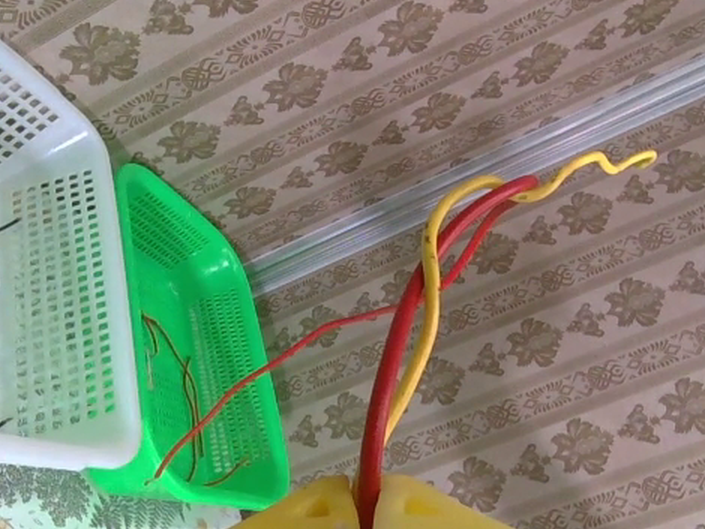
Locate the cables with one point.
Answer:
(399, 337)

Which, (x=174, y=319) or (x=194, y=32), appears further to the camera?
(x=174, y=319)

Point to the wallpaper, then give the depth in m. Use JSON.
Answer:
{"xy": [654, 387], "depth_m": 0.685}

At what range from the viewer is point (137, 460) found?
47.2 cm

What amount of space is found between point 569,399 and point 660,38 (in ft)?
1.539

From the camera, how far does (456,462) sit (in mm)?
725

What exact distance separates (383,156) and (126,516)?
0.522m

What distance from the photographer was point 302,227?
872 mm

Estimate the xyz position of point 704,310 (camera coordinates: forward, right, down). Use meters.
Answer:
(0.699, 0.428, 0.057)

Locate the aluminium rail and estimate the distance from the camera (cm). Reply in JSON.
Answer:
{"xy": [684, 90], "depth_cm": 79.9}

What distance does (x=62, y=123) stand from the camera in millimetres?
557

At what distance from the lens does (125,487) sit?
506 millimetres

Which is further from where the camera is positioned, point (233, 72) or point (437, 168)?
point (437, 168)

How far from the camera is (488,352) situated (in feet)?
2.517

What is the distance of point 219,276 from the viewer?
0.810 m

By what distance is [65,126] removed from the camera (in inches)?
22.02

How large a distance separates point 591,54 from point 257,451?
25.07 inches

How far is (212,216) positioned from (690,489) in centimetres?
66.9

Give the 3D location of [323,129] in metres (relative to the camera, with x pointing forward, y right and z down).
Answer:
(0.712, -0.035, -0.161)

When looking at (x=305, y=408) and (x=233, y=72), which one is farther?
(x=305, y=408)
